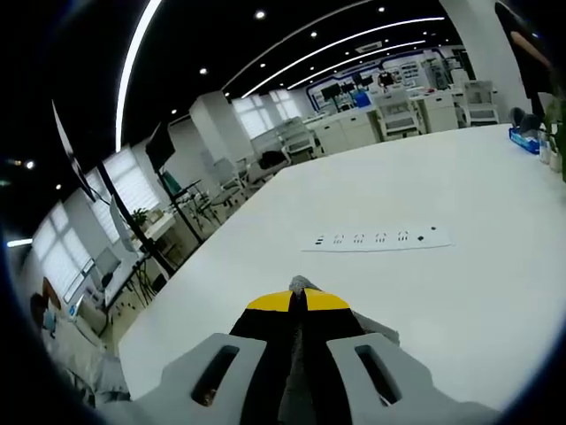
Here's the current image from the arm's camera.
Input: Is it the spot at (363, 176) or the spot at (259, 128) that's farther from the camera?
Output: The spot at (259, 128)
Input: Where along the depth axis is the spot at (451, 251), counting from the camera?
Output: Approx. 20.2 cm
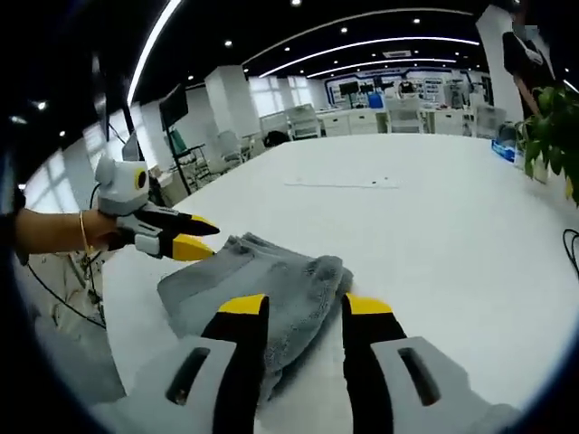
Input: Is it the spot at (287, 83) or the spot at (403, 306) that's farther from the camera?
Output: The spot at (287, 83)
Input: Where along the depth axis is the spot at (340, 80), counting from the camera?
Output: Approx. 547.7 cm
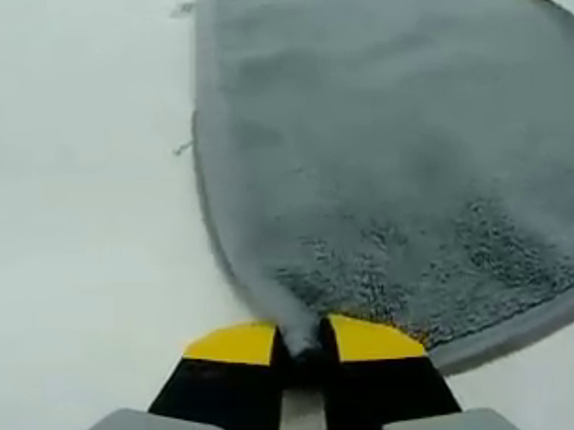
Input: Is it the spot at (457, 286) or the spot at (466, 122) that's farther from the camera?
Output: The spot at (466, 122)
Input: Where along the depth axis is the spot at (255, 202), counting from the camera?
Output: Approx. 15.7 cm
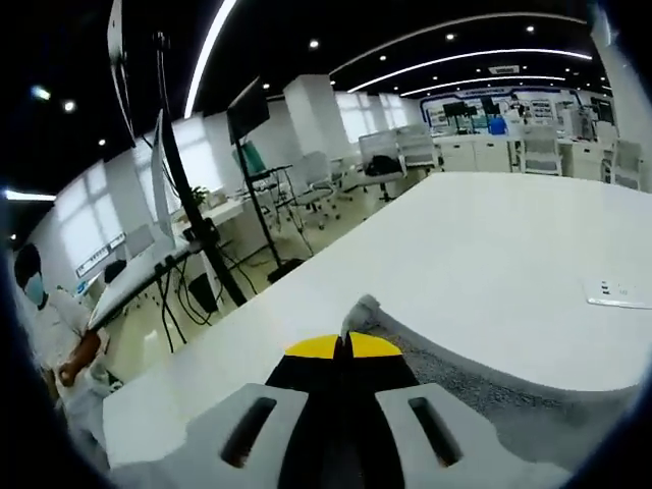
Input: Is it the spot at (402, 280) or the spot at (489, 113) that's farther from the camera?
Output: The spot at (489, 113)
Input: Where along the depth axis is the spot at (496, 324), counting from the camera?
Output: Approx. 16.1 cm
